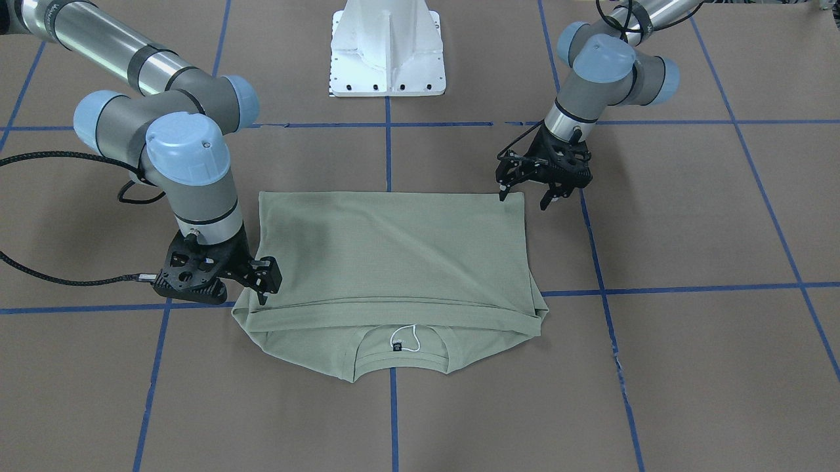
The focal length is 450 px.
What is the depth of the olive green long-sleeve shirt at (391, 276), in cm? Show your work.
Edges: (391, 192), (391, 359)
Actual size ≈ 32.7 cm
Apparent size = 359 - 192 = 167 px
Distance = focal length * actual size / apparent size = 450 * 32.7 / 167 = 88.1 cm
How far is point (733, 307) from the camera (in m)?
0.85
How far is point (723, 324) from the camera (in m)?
0.84
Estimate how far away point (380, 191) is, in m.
0.93
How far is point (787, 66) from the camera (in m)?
1.13
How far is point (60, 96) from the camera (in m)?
0.99
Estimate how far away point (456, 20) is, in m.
1.14
